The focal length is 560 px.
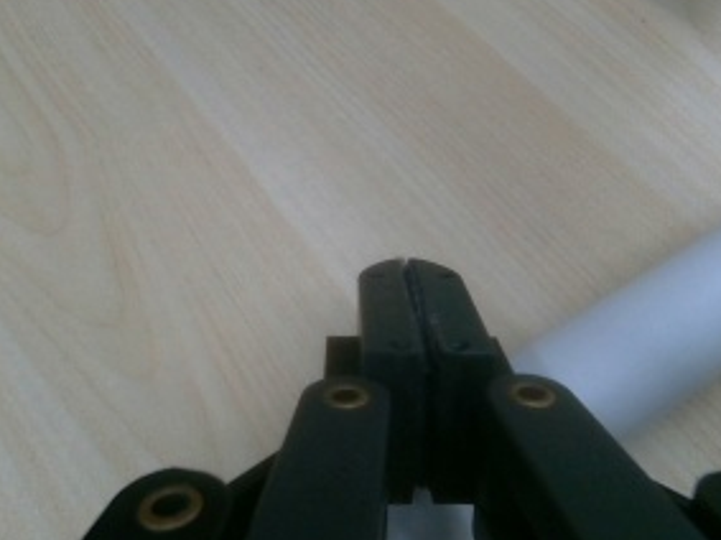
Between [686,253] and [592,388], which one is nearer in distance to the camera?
[592,388]

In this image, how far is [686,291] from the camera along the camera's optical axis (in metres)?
0.124

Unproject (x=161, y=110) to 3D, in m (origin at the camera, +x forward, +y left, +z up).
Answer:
(0.152, 0.055, 0.044)

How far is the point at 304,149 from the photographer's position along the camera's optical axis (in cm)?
14.8

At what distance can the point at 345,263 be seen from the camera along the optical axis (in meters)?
0.134

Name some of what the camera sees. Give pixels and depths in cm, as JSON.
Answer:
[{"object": "toothbrush handle", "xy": [709, 306], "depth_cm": 12.2}]

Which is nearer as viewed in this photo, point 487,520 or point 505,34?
point 487,520

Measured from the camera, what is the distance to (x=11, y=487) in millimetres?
112

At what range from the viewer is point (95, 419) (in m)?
0.118

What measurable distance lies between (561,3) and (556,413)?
0.499 feet

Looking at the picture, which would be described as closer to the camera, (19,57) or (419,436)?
(419,436)

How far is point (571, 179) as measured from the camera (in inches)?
5.76

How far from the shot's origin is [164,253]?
0.440 feet

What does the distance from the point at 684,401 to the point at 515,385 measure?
0.241ft

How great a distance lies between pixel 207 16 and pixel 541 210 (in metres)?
0.114

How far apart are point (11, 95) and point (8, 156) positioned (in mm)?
21

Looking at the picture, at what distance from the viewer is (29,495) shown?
0.111 metres

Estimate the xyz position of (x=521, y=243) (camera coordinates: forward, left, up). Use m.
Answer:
(0.138, -0.040, 0.007)
